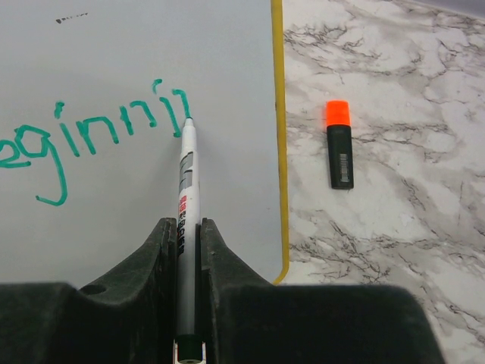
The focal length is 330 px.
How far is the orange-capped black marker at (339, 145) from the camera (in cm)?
39.7
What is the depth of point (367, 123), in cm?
39.5
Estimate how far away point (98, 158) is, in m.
0.19
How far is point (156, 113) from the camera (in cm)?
18.7
